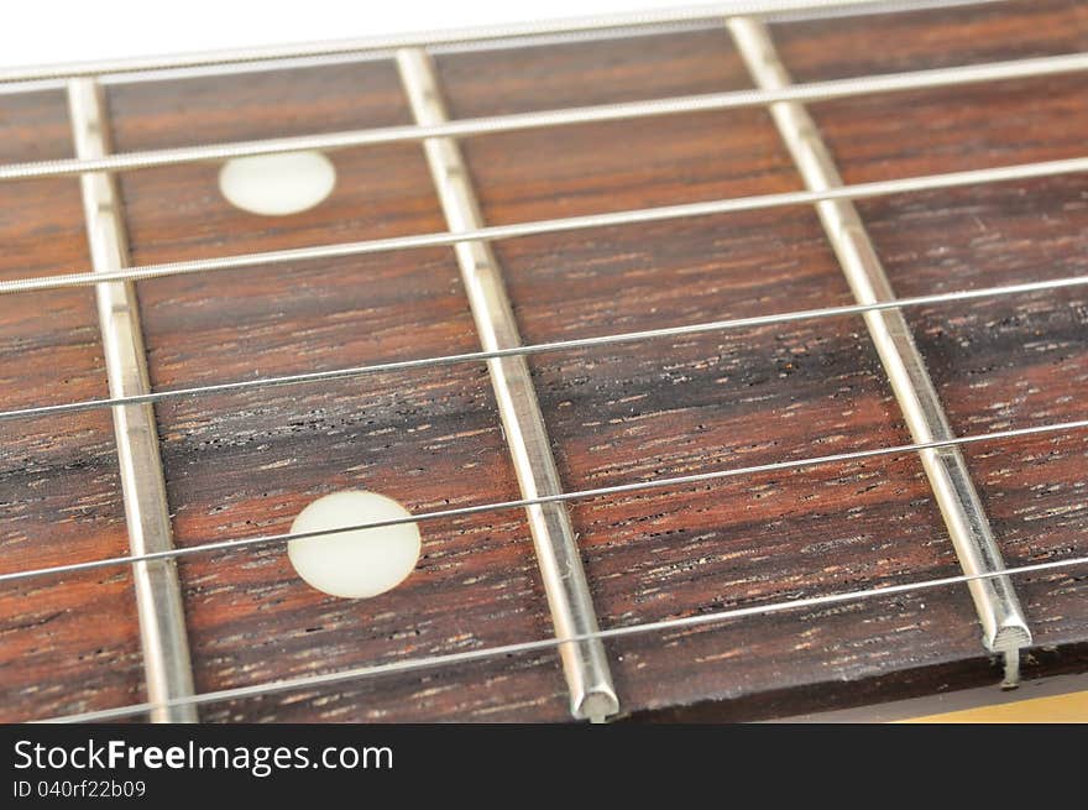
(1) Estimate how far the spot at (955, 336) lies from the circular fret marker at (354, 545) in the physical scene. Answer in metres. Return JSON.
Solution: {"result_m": 0.034}
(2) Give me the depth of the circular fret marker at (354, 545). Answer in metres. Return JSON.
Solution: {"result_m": 0.099}
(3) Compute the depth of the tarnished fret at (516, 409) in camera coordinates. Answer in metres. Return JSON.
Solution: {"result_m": 0.102}
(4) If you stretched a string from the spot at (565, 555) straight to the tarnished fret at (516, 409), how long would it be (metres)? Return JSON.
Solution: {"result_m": 0.009}
